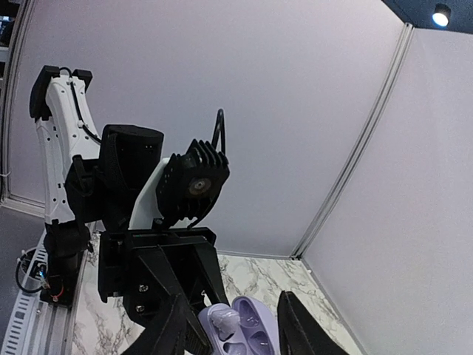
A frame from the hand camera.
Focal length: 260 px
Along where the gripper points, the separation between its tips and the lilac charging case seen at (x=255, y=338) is 1.3 centimetres.
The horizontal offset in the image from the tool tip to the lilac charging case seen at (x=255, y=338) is 1.4 centimetres to the right.
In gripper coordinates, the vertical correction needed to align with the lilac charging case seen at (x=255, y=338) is 5.6 centimetres down.
